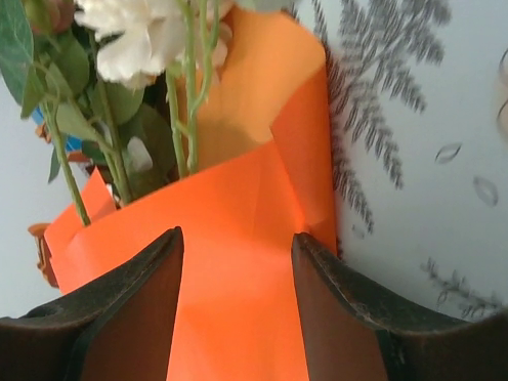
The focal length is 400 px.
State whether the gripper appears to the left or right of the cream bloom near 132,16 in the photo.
right

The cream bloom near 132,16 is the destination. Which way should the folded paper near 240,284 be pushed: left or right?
left

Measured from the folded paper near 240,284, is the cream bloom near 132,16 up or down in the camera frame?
up

